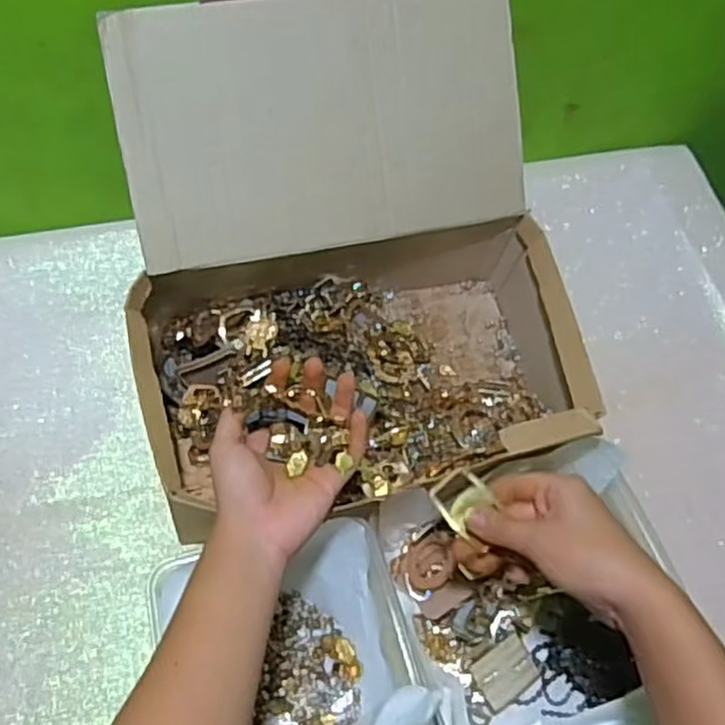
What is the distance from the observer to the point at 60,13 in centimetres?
51.2

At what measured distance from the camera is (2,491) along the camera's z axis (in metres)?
0.567

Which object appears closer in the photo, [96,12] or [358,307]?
[96,12]

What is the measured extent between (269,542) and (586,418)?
0.249 meters

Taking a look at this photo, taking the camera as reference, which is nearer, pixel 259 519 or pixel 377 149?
pixel 259 519

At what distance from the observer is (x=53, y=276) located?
668 mm

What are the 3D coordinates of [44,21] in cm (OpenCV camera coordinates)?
(-23.1, -24.7, 51.4)

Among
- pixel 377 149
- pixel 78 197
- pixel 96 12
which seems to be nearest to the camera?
pixel 96 12

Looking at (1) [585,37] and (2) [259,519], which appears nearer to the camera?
(2) [259,519]

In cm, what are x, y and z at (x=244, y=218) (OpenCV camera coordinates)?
(-9.4, -11.4, 56.9)

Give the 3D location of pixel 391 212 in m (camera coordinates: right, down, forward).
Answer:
(0.023, -0.122, 0.593)

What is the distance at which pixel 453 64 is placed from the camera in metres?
0.584

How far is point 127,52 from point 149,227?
0.416ft

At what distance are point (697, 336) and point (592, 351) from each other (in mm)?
98

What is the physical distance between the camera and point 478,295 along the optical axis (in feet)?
2.310

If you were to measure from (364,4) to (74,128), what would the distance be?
0.256 meters

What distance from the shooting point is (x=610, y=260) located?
0.748 meters

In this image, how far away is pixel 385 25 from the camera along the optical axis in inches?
22.37

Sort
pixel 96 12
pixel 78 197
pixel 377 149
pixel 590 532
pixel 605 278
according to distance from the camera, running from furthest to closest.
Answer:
pixel 605 278, pixel 78 197, pixel 377 149, pixel 96 12, pixel 590 532

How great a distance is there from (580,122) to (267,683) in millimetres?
614

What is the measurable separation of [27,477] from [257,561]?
0.263 m

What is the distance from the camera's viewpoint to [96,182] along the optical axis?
64.0 centimetres

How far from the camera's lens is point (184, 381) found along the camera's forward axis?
606mm
